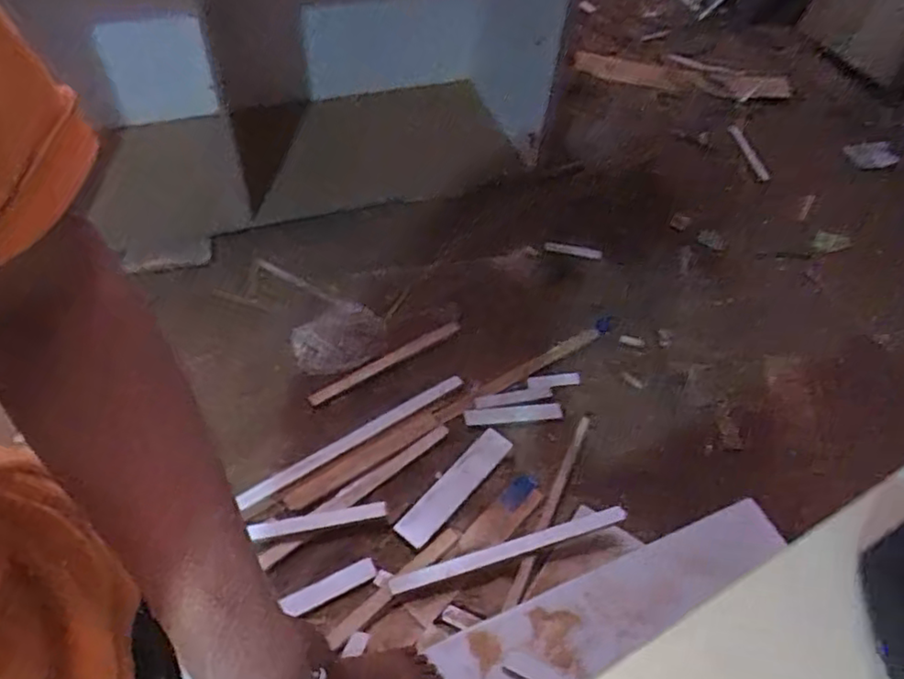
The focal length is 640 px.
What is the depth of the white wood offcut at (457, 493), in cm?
144.7
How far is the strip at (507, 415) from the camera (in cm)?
156.4
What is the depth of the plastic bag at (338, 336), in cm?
169.7
